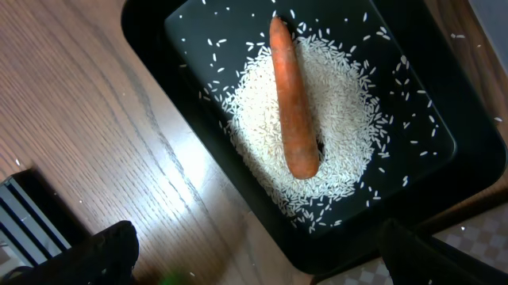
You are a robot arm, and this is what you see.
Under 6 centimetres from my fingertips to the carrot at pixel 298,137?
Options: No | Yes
No
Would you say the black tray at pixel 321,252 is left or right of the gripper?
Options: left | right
right
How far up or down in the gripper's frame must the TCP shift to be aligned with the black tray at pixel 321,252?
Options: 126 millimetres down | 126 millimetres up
126 millimetres down
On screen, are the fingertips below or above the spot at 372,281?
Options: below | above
above
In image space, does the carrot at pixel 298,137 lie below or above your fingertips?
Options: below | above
above
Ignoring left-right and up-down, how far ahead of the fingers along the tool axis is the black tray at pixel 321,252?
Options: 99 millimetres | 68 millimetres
99 millimetres
